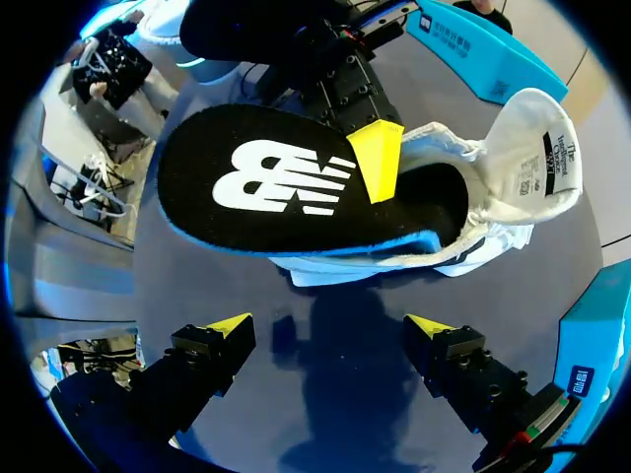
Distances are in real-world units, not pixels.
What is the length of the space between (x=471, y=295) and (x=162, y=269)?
1.245ft

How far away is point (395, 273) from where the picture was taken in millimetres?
190

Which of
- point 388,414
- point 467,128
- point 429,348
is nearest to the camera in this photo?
point 429,348

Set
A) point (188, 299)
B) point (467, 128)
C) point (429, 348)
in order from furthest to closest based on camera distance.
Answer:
point (467, 128) > point (188, 299) > point (429, 348)

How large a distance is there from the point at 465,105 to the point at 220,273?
440mm

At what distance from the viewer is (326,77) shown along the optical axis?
0.09 meters

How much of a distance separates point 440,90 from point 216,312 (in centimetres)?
46.6

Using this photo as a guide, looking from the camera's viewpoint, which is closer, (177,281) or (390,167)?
(390,167)

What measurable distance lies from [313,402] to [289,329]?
85mm

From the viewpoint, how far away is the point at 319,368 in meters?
0.17

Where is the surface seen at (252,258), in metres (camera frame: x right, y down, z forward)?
(-0.079, 0.017, 0.205)

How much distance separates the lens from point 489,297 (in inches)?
6.81

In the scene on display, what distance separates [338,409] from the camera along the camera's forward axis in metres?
0.16

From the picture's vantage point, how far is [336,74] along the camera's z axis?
0.271ft

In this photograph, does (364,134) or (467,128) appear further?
(467,128)

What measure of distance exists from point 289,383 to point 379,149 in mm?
214

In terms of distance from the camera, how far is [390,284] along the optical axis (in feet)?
0.62

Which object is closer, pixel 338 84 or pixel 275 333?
pixel 338 84

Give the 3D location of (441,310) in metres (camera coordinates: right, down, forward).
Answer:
(0.112, 0.068, 0.177)

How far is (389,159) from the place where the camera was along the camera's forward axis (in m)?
0.09

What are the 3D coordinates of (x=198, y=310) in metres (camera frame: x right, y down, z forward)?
(-0.151, 0.079, 0.197)

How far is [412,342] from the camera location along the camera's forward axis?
0.09m

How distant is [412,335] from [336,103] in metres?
0.12
